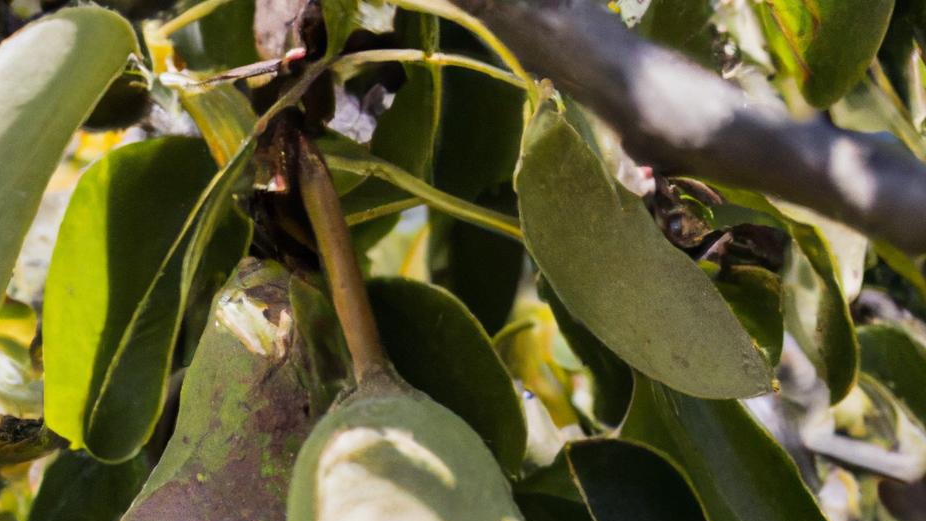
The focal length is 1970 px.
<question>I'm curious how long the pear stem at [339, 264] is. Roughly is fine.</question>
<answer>approximately 5 centimeters</answer>
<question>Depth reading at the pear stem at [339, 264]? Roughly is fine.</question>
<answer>approximately 38 centimeters</answer>
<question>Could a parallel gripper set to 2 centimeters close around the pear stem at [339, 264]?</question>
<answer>yes</answer>
